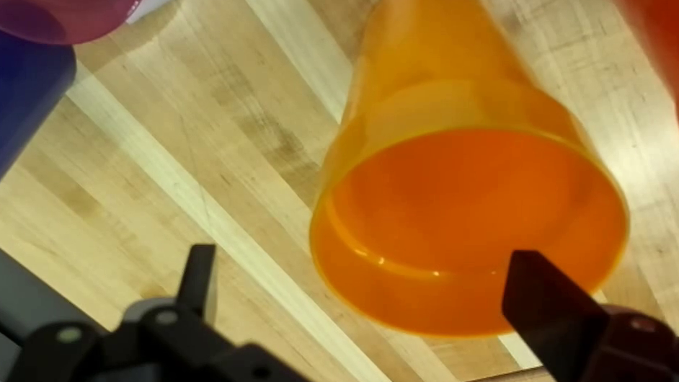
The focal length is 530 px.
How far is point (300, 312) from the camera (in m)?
0.44
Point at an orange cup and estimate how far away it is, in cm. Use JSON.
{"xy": [467, 179], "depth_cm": 20.4}
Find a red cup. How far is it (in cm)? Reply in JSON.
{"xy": [51, 15], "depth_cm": 25.6}
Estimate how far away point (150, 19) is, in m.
0.29
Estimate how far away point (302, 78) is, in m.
0.30
